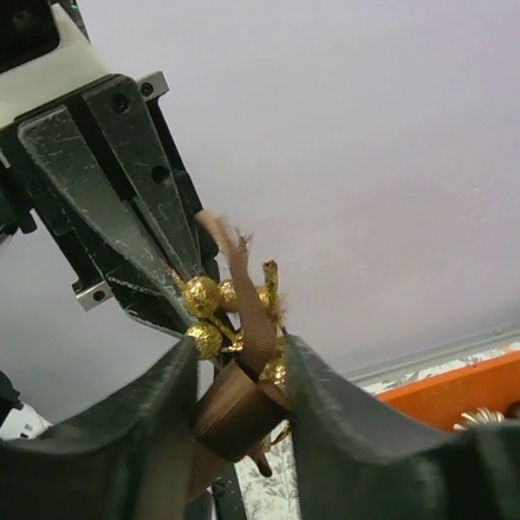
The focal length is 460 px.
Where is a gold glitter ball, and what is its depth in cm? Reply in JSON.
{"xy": [208, 339], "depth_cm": 15.6}
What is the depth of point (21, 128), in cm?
17.6
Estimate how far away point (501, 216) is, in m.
0.781
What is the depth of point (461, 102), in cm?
66.6
